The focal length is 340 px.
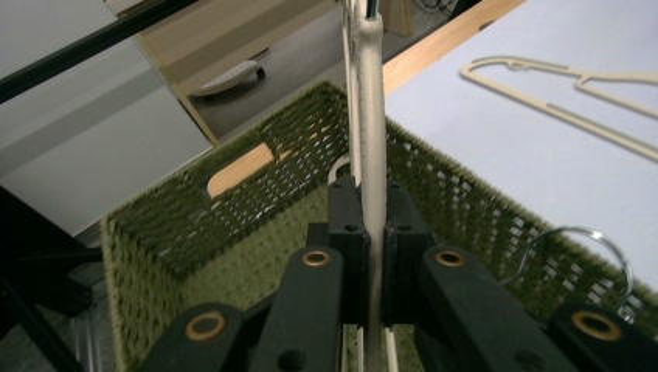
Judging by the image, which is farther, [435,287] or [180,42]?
[180,42]

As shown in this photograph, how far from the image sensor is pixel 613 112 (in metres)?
0.37

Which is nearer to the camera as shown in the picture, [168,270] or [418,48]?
[168,270]

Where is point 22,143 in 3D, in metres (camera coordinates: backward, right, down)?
(-1.086, -0.998, -0.139)

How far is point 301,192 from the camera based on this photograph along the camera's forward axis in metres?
0.41

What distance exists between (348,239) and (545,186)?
13.10 inches

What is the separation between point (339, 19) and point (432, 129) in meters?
1.96

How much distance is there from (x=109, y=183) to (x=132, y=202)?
1.20 metres

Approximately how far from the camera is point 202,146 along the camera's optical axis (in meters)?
1.48

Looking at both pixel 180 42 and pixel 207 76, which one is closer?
pixel 180 42

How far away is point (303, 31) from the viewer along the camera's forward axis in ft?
7.12

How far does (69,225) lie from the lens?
1285mm

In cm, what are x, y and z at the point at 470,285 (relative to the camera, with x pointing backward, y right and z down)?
(-6.2, 2.6, 1.9)

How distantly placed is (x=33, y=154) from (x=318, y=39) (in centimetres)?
152.3

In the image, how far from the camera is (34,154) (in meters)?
1.12

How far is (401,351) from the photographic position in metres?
0.28

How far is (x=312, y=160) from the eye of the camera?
1.313 ft
